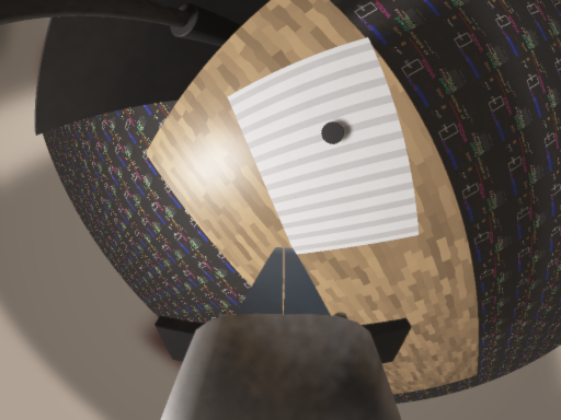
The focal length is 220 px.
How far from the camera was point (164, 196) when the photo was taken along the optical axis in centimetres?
167.4

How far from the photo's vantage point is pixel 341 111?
361 millimetres

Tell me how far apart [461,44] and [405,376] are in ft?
5.329

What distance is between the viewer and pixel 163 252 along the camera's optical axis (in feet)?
6.908

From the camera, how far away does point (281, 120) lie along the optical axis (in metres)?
0.409

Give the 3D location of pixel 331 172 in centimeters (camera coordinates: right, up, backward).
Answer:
(10.2, 7.6, -42.4)

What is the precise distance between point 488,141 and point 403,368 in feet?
3.850

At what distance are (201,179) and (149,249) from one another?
2212mm

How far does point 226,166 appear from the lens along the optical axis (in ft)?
1.648

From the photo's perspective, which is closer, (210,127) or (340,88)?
(340,88)

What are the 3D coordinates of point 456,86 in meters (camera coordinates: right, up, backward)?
(0.837, 0.587, -0.680)

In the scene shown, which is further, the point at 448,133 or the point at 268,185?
the point at 448,133

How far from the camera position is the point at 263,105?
0.404 metres

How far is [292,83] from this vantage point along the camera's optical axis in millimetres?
366

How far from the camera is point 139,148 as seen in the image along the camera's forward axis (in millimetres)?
1533

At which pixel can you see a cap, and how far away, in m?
(332, 132), 0.374 m

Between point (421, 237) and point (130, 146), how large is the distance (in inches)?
82.62
